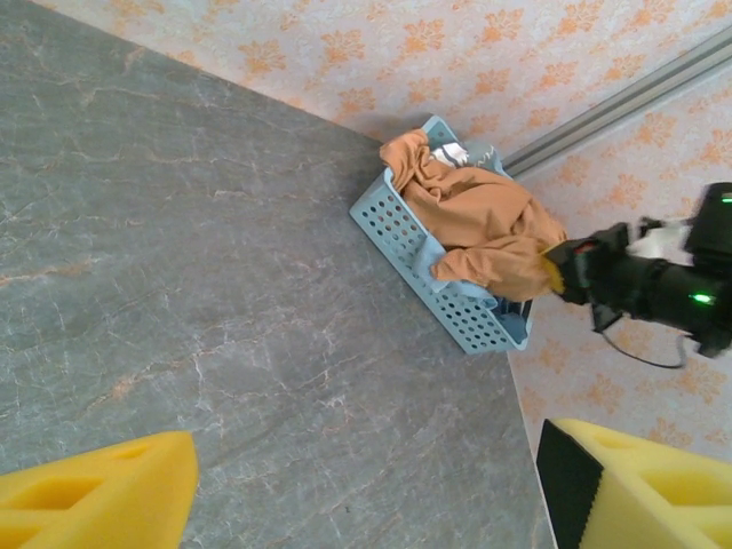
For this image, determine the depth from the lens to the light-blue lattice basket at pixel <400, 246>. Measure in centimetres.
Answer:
56.1
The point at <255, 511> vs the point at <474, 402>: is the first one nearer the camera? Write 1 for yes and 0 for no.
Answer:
1
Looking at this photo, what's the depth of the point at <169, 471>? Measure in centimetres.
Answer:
8.2
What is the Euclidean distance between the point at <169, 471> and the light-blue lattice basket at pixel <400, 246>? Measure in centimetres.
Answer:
49.2
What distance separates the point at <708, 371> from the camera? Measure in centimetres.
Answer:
58.0
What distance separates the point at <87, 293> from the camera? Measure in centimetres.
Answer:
34.7
